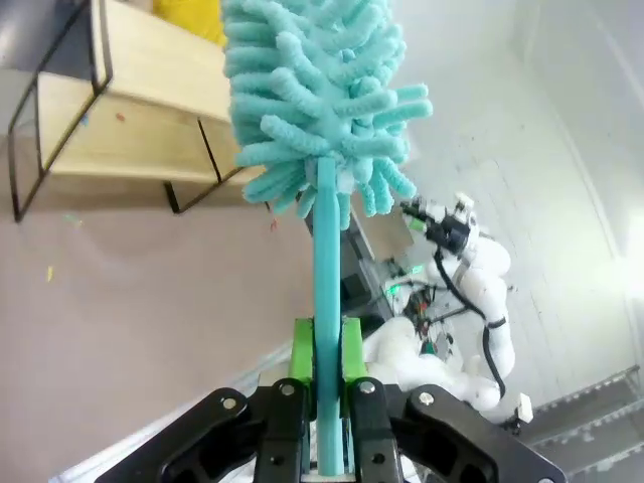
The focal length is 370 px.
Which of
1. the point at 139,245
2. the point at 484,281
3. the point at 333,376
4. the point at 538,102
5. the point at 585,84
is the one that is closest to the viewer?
the point at 333,376

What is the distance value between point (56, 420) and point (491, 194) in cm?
367.8

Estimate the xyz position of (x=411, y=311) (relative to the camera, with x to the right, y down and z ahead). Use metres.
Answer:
(0.604, 0.438, 2.423)

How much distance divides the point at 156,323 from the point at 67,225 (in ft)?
0.85

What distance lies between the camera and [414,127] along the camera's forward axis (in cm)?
355.3

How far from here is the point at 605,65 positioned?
1.83 meters

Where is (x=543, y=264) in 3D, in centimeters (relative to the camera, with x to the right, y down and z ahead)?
(221.1, 16.8, 319.6)

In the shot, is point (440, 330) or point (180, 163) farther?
point (440, 330)

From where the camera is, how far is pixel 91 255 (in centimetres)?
58.8

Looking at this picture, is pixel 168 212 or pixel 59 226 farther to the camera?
pixel 168 212

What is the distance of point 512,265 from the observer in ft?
10.94

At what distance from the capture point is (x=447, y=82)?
3337 millimetres

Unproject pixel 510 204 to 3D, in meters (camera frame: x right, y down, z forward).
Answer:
(1.853, -0.419, 3.267)

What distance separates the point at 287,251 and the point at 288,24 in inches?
42.63

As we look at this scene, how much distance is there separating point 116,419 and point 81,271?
0.27 m

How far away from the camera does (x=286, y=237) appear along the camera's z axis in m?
1.21

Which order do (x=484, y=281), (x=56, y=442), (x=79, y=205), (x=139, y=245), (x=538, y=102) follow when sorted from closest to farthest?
(x=56, y=442) < (x=79, y=205) < (x=139, y=245) < (x=484, y=281) < (x=538, y=102)

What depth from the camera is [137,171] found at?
22.24 inches

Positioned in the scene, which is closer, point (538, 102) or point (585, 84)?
point (585, 84)

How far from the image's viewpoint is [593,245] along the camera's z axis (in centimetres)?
293.8

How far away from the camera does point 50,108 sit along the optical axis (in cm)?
43.3

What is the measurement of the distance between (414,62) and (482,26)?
0.73 metres

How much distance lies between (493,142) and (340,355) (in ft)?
12.14
